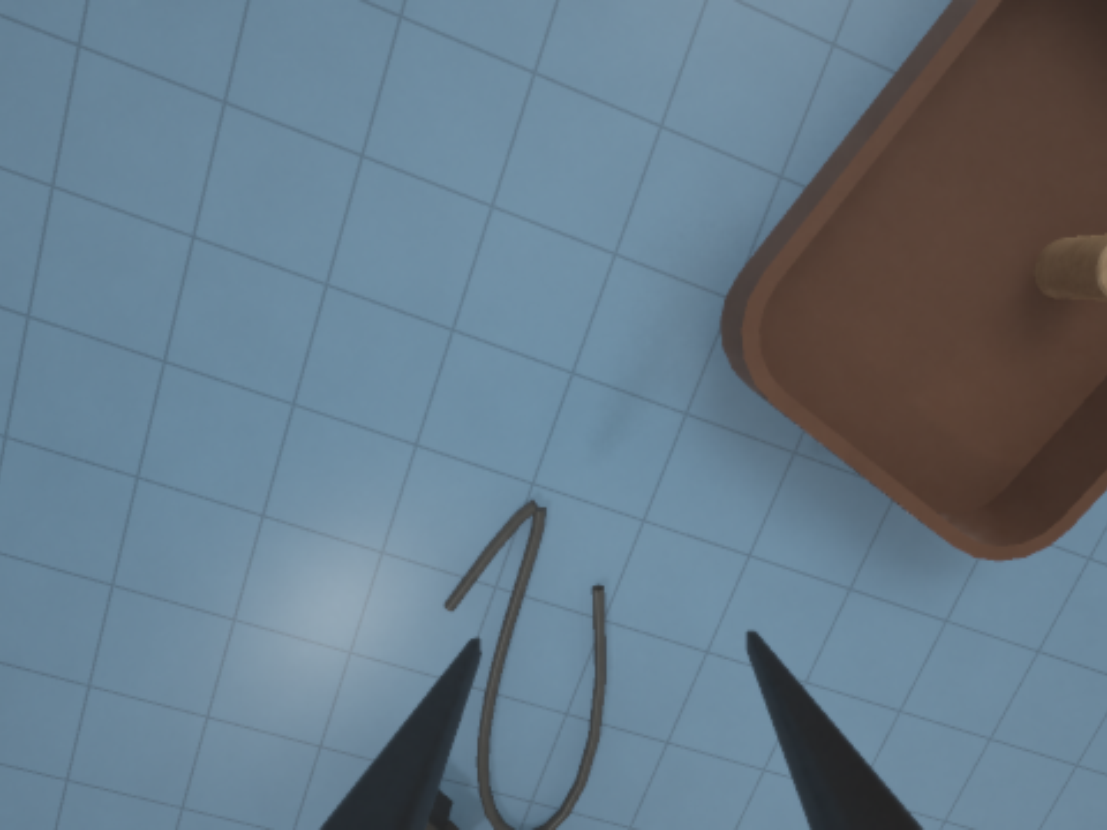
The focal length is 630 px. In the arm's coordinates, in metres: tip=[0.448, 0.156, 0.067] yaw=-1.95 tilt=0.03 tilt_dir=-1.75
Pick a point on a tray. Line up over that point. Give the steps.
Tray: pixel (972, 222)
Where the gripper would land: (608, 549)
Gap right in the picture ≈ 0.123 m
Gap up in the picture ≈ 0.115 m
Picture right, in the arm's axes = (cos(yaw), sin(yaw)) = (cos(-1.95), sin(-1.95)) = (-0.370, -0.929)
Picture up, in the arm's axes = (-sin(yaw), cos(yaw)) = (0.929, -0.370)
Move = gap right · picture right + gap up · picture up = 0.123 · (-0.370, -0.929) + 0.115 · (0.929, -0.370) = (0.061, -0.157) m
New position = tip + move = (0.448, 0.156) + (0.061, -0.157) = (0.509, -0.001) m
Length of the move = √(0.061² + (-0.157)²) = 0.168 m
Lined up already (within 0.02 m)? 0.168 ≥ 0.02, so no
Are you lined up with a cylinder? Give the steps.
Cylinder: pixel (1098, 266)
Where the gripper would land: (608, 549)
Gap right in the picture ≈ 0.148 m
Gap up in the picture ≈ 0.100 m
Picture right, in the arm's axes = (cos(yaw), sin(yaw)) = (cos(-1.95), sin(-1.95)) = (-0.370, -0.929)
Picture up, in the arm's axes = (-sin(yaw), cos(yaw)) = (0.929, -0.370)
Move = gap right · picture right + gap up · picture up = 0.148 · (-0.370, -0.929) + 0.100 · (0.929, -0.370) = (0.038, -0.174) m
New position = tip + move = (0.448, 0.156) + (0.038, -0.174) = (0.486, -0.018) m
Length of the move = √(0.038² + (-0.174)²) = 0.178 m
Lined up (within 0.02 m)? 0.178 ≥ 0.02, so no
